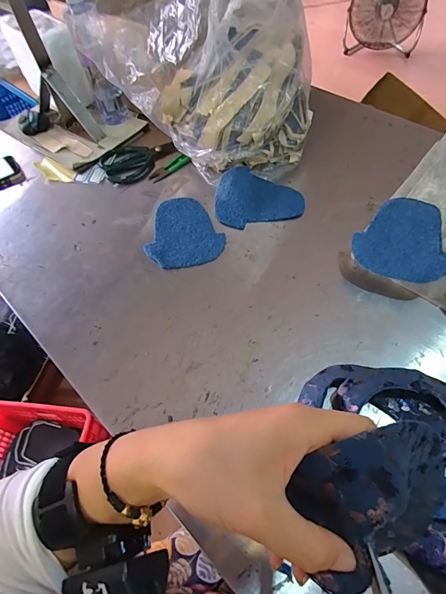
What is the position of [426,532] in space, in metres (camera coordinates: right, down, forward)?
(0.190, 0.220, 0.339)

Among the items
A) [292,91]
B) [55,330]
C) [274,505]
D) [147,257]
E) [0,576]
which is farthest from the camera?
[292,91]

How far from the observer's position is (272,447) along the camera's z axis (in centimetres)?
17.9

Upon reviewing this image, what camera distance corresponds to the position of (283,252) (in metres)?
0.580

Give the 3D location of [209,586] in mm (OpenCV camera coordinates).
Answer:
(-16, 350, 438)

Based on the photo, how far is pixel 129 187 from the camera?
71.5 centimetres

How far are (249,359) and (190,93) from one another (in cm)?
46.4

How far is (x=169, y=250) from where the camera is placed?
0.598 m

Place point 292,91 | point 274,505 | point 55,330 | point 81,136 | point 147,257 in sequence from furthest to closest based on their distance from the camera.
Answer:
point 81,136 → point 292,91 → point 147,257 → point 55,330 → point 274,505

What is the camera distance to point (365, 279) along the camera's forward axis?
0.542 m

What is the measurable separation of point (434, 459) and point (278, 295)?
318mm

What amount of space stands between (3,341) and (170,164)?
947 mm

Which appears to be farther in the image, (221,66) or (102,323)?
(221,66)

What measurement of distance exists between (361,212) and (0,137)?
2.669 feet

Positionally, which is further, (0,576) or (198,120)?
(198,120)

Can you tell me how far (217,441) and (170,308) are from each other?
0.363 metres

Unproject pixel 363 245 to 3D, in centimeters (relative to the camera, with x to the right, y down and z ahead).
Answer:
(20.2, -7.4, 52.1)

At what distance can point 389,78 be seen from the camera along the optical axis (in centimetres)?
181.7

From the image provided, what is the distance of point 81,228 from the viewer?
2.139ft

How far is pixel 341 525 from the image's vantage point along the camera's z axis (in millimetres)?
178

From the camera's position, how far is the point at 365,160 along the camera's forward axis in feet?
2.324

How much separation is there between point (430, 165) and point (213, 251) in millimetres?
417
